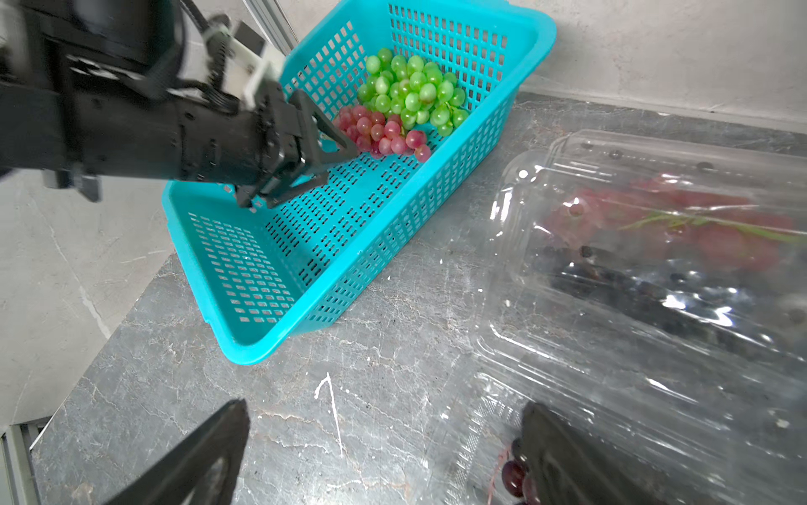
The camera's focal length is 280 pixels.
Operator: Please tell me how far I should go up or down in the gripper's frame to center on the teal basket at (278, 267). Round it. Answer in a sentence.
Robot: It's 8cm down in the gripper's frame.
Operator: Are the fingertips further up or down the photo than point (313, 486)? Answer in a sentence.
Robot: The fingertips are further up in the photo.
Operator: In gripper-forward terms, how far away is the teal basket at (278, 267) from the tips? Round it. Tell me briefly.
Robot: Estimated 23cm.
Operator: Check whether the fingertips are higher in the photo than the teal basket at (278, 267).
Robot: No.
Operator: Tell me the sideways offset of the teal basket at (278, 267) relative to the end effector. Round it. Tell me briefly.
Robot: Should be 13cm to the left.
